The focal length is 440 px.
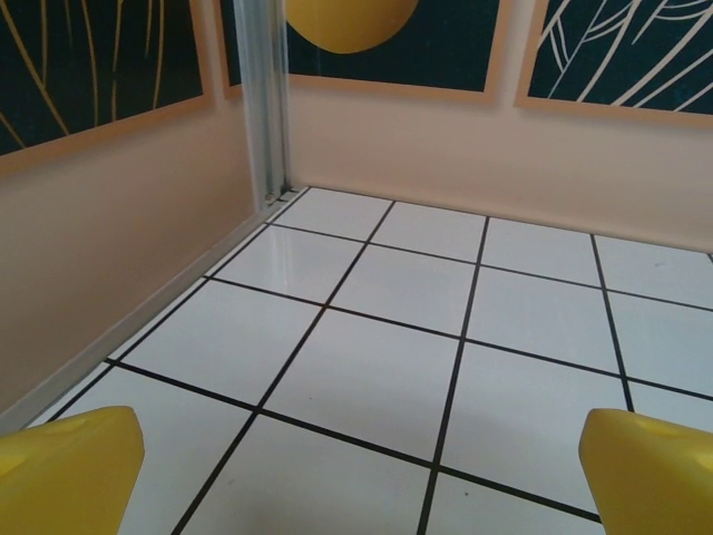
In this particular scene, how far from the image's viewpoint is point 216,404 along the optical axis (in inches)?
9.69

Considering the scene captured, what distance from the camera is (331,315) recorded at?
1.032 feet

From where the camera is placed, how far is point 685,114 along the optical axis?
393 mm

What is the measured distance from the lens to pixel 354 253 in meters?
0.387

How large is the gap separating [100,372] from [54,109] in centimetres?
17.4

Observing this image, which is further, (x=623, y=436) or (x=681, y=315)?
(x=681, y=315)

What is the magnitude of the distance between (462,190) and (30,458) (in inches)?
18.86

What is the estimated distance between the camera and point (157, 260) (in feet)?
1.259

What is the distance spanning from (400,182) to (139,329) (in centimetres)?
32.8

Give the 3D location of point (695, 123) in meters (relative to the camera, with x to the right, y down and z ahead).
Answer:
(0.309, -0.133, 0.394)

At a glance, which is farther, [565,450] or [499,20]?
[499,20]

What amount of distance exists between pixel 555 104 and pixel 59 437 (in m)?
0.467

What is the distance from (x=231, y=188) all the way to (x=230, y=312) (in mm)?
214

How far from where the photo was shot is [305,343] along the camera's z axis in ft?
0.948

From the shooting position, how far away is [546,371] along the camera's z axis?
0.896 ft

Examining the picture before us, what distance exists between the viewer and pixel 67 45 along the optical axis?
28.7cm

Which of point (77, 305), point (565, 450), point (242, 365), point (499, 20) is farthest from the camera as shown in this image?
point (499, 20)

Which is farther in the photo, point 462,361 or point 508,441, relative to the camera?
point 462,361

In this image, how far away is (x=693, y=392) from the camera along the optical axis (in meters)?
0.261

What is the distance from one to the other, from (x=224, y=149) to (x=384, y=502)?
0.384m

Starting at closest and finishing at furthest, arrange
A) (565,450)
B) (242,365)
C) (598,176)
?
(565,450)
(242,365)
(598,176)

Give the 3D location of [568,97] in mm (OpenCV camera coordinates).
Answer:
(205, -165, 418)

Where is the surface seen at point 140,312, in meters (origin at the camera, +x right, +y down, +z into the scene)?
(-0.161, 0.032, 0.330)
